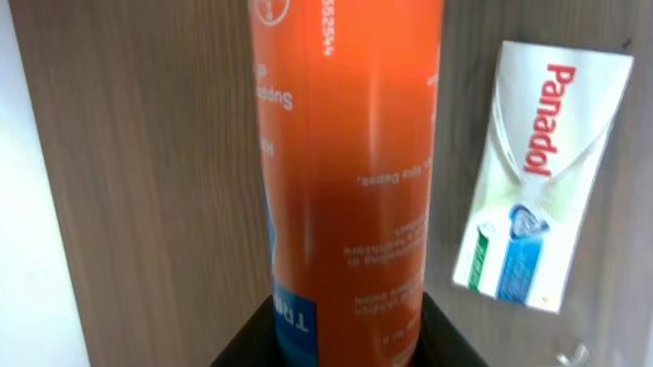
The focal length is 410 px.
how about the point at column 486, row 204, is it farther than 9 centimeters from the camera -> Yes.
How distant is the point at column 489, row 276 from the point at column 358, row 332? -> 16.3 centimeters.
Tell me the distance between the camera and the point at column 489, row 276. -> 20.9 centimeters.
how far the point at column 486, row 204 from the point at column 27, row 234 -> 41.5 centimeters.
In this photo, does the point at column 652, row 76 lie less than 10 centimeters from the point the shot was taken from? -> No.
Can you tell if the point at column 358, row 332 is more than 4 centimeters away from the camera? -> Yes.
